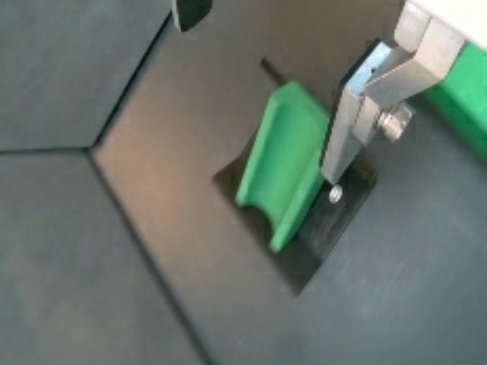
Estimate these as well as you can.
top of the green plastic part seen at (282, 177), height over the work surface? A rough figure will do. It reaches 91 millimeters.
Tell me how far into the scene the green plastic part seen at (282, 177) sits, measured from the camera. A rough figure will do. Close to 300 millimeters.
